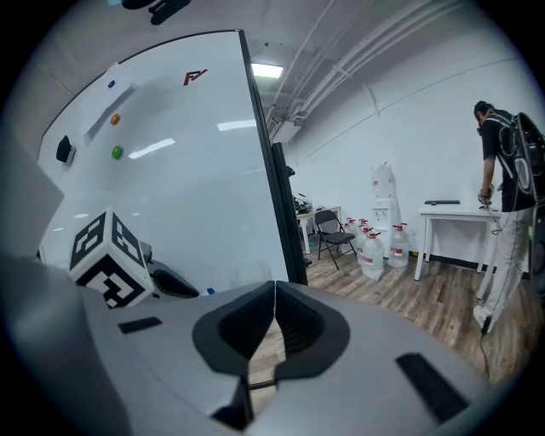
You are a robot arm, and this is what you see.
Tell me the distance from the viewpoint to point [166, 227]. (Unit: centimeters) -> 21 cm.
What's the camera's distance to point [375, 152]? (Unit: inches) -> It's 62 in away.
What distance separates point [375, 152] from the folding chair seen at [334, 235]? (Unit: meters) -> My estimate is 1.48 m.
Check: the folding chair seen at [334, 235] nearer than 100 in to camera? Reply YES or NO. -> YES
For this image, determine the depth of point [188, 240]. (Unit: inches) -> Its depth is about 9 in.
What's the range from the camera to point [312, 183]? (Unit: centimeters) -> Estimated at 318 cm.
